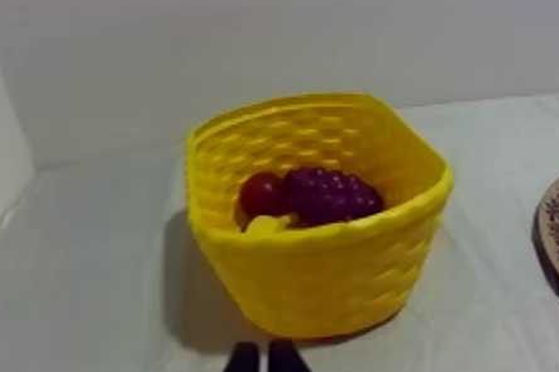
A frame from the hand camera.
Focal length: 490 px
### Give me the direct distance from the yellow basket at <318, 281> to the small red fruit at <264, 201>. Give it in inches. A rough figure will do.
About 7 inches

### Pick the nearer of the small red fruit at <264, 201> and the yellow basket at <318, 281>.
The yellow basket

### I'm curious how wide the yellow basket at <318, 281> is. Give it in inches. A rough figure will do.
About 6 inches

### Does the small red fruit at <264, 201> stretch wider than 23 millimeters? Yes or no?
Yes

